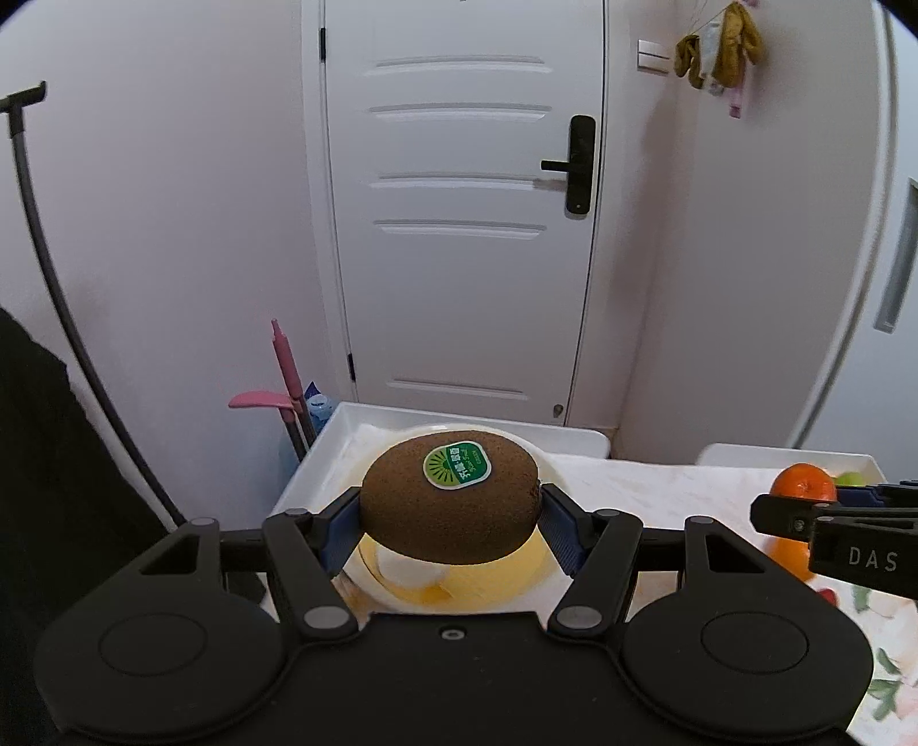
<question>Find the true width of the brown kiwi at [473, 524]. Tell me briefly.</question>
<answer>Just about 0.057 meters.</answer>
<question>Quick one: depth of the brown kiwi at [473, 524]? Tell me briefly.</question>
<answer>Its depth is about 0.121 meters.</answer>
